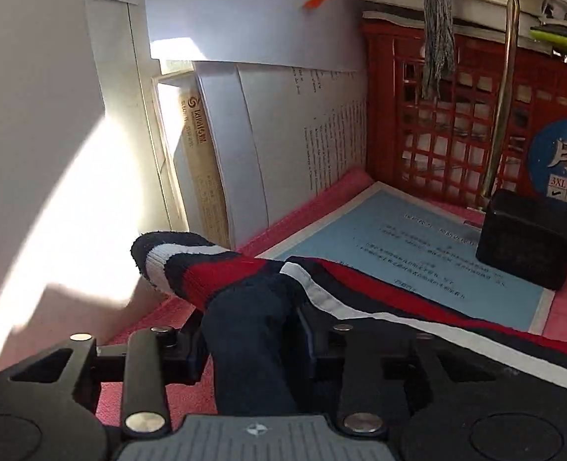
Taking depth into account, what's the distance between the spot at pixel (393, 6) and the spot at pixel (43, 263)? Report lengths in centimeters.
They're about 27.5 centimeters apart.
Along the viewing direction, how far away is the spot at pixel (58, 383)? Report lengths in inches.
Close to 2.6 inches.
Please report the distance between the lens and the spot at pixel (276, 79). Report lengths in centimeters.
That's 21.3 centimeters.
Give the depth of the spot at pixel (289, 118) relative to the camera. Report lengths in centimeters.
It's 22.9 centimeters away.
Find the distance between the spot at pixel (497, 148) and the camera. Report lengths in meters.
The camera is 0.208 meters from the spot at pixel (497, 148).
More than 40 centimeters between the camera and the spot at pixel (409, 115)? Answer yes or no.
No
